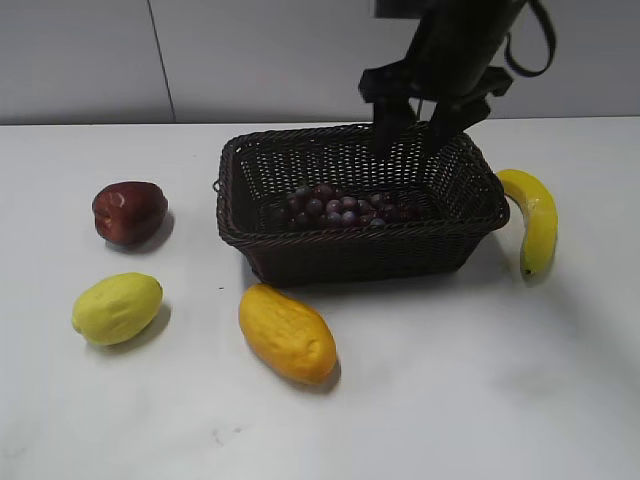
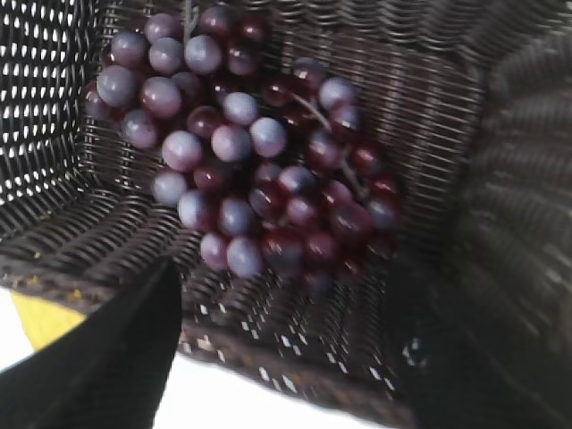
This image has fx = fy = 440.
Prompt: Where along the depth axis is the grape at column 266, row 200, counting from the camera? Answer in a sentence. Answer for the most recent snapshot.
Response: It's roughly 233 millimetres from the lens.

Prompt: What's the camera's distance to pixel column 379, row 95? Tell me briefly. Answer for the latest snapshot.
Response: Approximately 242 millimetres.

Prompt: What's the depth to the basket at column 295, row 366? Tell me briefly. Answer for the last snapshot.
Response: Somewhere near 172 millimetres.

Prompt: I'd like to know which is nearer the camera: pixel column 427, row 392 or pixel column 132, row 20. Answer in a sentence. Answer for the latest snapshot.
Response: Pixel column 427, row 392 is closer to the camera.

